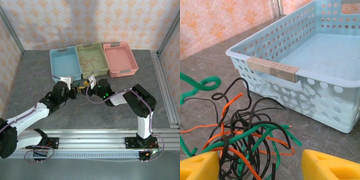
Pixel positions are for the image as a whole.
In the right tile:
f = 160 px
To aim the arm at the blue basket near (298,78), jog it 41 mm right and 16 mm up.
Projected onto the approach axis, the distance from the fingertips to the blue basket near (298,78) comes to 93 mm.
